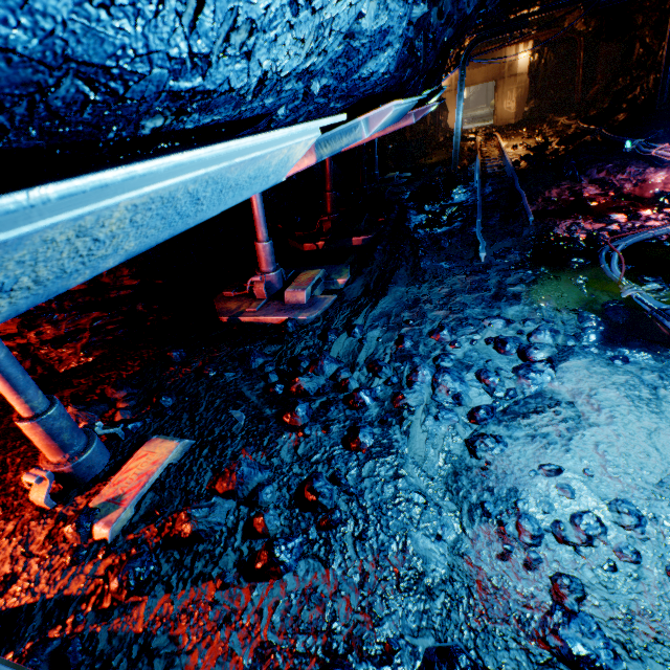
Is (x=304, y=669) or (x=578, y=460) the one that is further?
(x=578, y=460)

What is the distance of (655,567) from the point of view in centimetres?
167

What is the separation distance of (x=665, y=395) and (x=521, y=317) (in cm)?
148

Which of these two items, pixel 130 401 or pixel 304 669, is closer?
pixel 304 669

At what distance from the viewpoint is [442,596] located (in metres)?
1.78

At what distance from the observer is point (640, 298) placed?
3633mm

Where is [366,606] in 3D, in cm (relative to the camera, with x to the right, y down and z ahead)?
(17, 141, 173)

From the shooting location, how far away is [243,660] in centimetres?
162

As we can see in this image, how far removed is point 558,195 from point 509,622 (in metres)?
7.80

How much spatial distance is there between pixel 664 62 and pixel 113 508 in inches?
568

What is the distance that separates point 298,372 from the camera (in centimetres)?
368

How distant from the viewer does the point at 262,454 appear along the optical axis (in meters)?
2.65

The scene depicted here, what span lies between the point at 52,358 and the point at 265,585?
4.15 metres

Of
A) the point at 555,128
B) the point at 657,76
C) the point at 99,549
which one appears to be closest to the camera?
the point at 99,549

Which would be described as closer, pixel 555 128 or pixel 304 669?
pixel 304 669

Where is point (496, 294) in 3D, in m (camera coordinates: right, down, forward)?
(2.06, -0.51, 4.27)

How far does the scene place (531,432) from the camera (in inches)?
98.7

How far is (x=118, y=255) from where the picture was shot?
0.86 meters

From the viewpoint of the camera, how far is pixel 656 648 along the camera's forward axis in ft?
4.75

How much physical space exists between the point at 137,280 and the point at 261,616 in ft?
16.5

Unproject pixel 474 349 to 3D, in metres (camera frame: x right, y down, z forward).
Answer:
(1.45, 0.15, 3.49)

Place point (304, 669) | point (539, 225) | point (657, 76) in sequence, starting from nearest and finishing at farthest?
point (304, 669) → point (539, 225) → point (657, 76)

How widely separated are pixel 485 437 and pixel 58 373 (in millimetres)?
5023
